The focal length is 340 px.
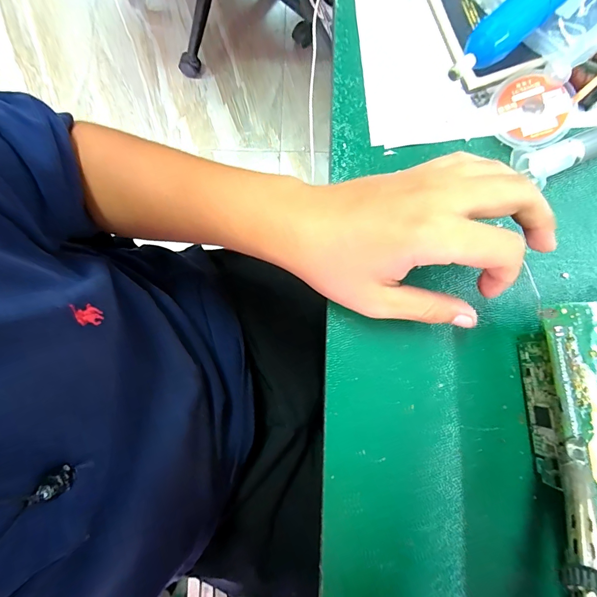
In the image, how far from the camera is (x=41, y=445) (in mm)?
170

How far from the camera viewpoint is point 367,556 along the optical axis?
216mm

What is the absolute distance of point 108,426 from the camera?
0.22m

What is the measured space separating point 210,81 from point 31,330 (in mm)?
1171

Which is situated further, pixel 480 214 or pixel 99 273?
pixel 99 273

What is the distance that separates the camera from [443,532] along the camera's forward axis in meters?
0.22

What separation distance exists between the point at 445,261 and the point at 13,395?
0.702ft

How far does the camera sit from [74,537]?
0.18 meters

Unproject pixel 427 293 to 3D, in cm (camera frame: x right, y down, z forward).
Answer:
(7.3, -0.3, 19.6)

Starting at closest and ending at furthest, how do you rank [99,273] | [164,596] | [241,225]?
[241,225]
[99,273]
[164,596]

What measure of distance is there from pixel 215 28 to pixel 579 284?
1.37 m

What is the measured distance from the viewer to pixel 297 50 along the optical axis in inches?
43.18

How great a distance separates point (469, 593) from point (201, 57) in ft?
4.27

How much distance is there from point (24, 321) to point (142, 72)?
49.55 inches

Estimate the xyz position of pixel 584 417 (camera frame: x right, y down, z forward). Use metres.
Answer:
(0.153, 0.063, 0.185)

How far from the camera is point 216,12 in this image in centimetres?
112.1

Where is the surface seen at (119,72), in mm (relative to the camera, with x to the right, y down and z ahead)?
(-580, -731, 1115)

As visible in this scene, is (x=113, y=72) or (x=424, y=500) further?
(x=113, y=72)

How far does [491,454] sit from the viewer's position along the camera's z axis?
220 millimetres

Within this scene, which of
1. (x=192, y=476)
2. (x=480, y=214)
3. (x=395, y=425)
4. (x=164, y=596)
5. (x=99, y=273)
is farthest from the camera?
(x=164, y=596)

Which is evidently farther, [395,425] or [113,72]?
[113,72]

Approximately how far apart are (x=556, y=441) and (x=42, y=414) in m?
0.28

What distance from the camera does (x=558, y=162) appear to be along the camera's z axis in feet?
0.74
